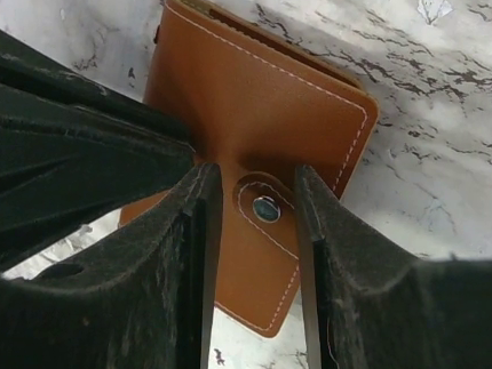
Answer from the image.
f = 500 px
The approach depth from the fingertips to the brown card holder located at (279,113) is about 0.5 inches.
